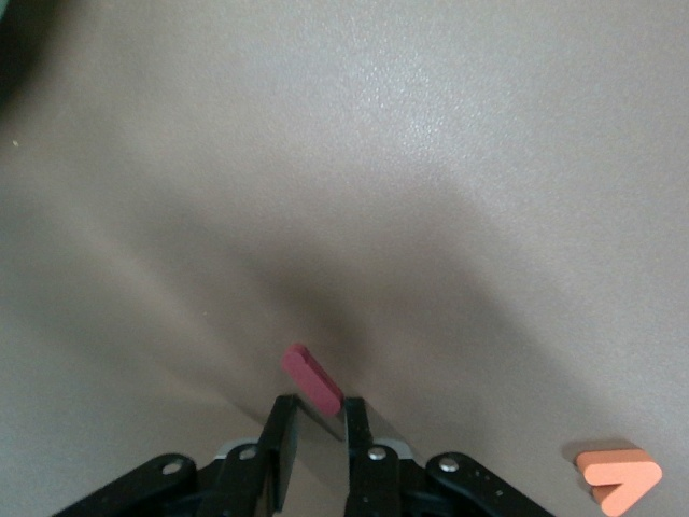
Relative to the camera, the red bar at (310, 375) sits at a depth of 14.9 cm.
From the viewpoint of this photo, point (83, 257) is 15.3 cm away.
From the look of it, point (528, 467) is 15.5 cm from the camera.
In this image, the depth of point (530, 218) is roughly 13.8 cm.
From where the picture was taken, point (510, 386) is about 15.0 cm away.
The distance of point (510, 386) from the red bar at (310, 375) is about 7.2 cm.
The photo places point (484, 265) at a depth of 14.2 cm.
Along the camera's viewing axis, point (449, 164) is 13.6 cm out.
